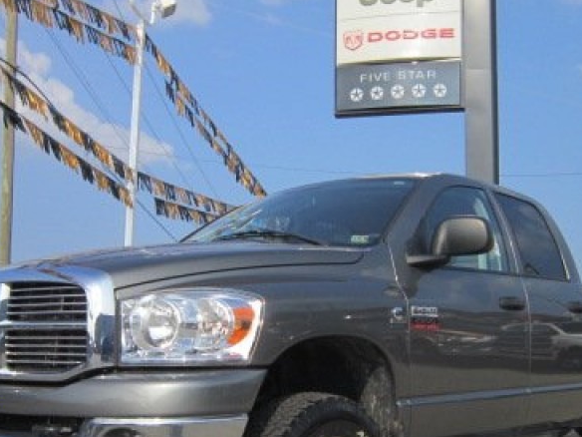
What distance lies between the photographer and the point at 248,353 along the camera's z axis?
11.7 ft

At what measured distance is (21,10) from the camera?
32.4 feet

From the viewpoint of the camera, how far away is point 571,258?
6298 millimetres

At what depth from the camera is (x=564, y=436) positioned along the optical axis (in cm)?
586

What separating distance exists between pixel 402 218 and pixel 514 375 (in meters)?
1.19

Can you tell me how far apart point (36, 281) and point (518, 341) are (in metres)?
2.75

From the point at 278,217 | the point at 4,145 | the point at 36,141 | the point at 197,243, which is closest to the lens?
the point at 197,243

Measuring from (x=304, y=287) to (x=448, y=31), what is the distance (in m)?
11.9

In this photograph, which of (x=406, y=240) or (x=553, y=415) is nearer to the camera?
(x=406, y=240)

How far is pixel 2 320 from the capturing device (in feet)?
12.7

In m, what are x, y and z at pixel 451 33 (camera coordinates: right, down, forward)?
(2.63, -3.01, 14.99)

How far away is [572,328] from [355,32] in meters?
10.6

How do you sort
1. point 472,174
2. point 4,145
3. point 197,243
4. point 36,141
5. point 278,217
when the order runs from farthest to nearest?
point 4,145 → point 472,174 → point 36,141 → point 278,217 → point 197,243

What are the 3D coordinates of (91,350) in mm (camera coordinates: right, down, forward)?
(-788, 520, 3529)

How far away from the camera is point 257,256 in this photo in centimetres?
394

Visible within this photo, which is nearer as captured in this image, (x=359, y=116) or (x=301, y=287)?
(x=301, y=287)

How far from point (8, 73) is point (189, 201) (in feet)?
28.7

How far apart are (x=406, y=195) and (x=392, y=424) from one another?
129 centimetres

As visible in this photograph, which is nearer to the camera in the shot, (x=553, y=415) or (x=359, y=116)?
(x=553, y=415)

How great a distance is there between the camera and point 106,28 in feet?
40.1

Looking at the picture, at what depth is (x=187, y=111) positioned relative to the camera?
1653cm

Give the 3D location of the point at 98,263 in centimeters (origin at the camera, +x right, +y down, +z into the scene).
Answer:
(-81, 19, 379)

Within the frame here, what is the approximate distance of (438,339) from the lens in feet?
14.8
